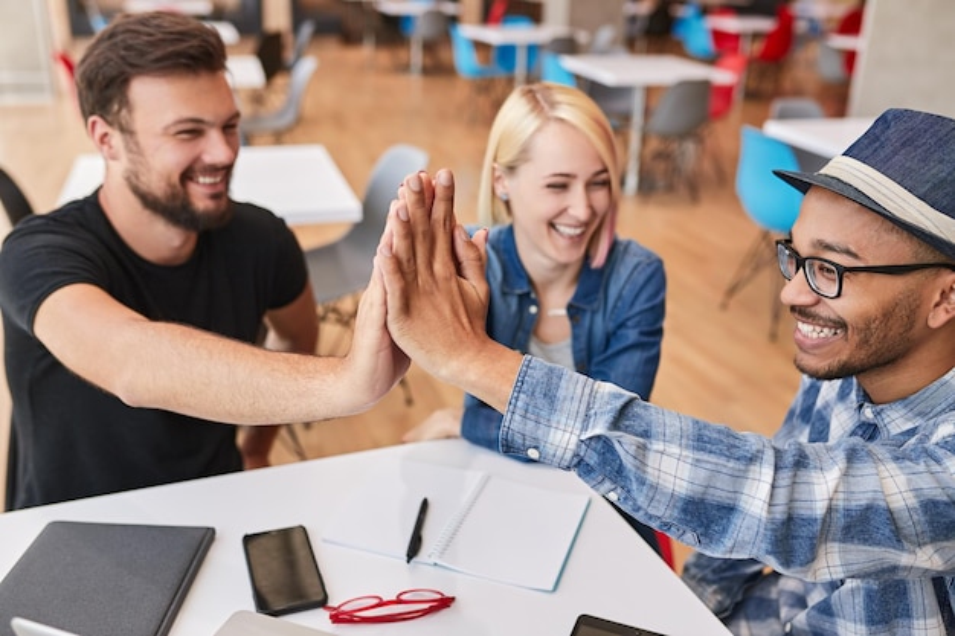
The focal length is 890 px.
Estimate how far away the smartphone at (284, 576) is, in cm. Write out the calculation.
Edges: (277, 528), (293, 613)
Physical size parallel to the image plane ≈ 13.2 cm
Apparent size = √((293 - 277)² + (613 - 528)²) = 86 px
Distance = focal length · physical size / apparent size = 890 · 13.2 / 86 = 136.6 cm
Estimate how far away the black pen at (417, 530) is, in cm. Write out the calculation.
Edges: (425, 497), (410, 562)
Physical size parallel to the image plane ≈ 10.8 cm
Apparent size = √((425 - 410)² + (562 - 497)²) = 67 px
Distance = focal length · physical size / apparent size = 890 · 10.8 / 67 = 143.5 cm
